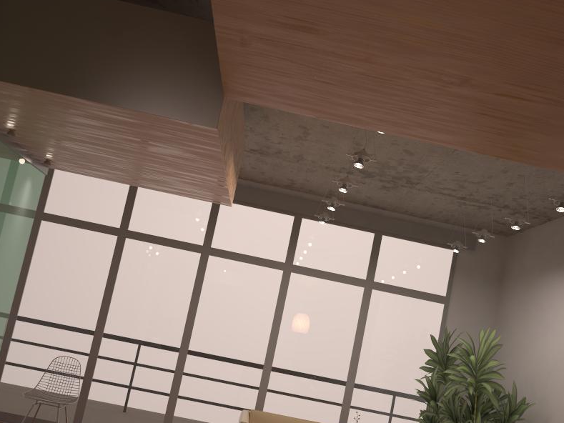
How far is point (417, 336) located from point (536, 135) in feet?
16.3

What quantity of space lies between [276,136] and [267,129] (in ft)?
0.57

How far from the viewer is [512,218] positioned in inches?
212

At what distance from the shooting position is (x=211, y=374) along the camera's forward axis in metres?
7.41

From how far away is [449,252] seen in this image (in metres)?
7.81

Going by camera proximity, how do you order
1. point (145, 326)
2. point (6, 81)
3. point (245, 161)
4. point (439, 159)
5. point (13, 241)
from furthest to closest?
point (145, 326)
point (245, 161)
point (439, 159)
point (13, 241)
point (6, 81)

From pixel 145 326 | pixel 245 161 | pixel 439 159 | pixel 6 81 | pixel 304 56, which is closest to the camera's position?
pixel 304 56

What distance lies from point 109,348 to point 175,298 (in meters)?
0.96

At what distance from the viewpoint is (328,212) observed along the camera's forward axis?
7.79 metres

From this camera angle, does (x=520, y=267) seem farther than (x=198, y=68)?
Yes

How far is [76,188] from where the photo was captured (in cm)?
776

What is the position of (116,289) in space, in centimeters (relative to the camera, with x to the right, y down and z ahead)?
(-197, 94, 755)

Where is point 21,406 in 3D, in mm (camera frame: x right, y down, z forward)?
(-3029, 2269, 7261)

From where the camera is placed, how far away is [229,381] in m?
7.41

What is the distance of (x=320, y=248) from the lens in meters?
7.75

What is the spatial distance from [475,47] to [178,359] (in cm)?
592

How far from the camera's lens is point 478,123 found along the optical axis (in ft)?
9.92

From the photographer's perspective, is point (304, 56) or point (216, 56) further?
point (216, 56)

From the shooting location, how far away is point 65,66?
3.42m

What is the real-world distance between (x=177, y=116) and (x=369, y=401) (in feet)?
16.9

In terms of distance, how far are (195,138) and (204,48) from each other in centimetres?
50

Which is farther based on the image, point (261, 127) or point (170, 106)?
point (261, 127)

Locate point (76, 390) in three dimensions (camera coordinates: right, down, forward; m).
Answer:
(-2.31, 2.01, 7.02)
